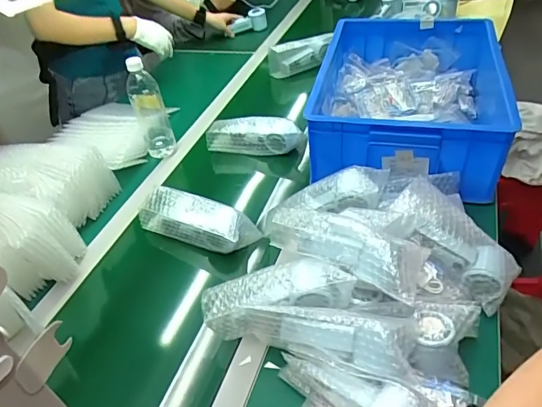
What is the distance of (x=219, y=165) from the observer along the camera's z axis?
1.007 meters

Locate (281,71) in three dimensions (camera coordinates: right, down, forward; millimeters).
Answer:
(29, -364, 1217)

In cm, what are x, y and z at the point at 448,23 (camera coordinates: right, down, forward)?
(39.0, -39.4, 96.4)

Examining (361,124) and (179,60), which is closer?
(361,124)

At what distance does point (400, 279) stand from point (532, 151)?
0.768 m

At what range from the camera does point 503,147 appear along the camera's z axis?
701mm

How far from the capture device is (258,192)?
101.6 centimetres

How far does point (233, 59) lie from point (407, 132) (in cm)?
87.9

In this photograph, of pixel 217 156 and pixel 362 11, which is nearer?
pixel 217 156

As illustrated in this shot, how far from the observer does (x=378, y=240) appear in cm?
56.1

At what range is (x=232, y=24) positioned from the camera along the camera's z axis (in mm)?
1450

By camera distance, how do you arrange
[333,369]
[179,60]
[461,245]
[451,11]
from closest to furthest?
[333,369], [461,245], [451,11], [179,60]

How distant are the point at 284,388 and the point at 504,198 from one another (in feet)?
2.739

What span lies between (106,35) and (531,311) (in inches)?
53.12

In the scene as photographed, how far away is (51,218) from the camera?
70.0 cm

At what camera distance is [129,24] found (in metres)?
1.103

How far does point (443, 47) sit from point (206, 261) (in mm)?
717

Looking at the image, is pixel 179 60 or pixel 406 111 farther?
pixel 179 60

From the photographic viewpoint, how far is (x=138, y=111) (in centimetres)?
96.1

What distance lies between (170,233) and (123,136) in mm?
288

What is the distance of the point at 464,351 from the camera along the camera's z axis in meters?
0.579

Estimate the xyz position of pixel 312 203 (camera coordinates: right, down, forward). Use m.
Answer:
(0.068, -0.001, 0.717)

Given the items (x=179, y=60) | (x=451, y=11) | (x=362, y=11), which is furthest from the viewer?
(x=362, y=11)
